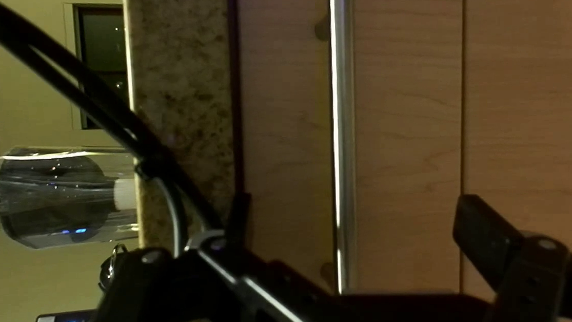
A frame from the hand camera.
Let me know the depth of the surface at x=493, y=251. No need to be exact.

roughly 13 centimeters

Let me know the depth of the metal drawer handle at x=342, y=112. No need to be exact.

roughly 17 centimeters

Let me know the depth of the surface at x=299, y=91. No need to be exact.

roughly 19 centimeters

Let me know the depth of the surface at x=22, y=118. No need to be exact.

roughly 398 centimeters

Let me know the depth of the surface at x=304, y=280. No need to be exact.

roughly 9 centimeters

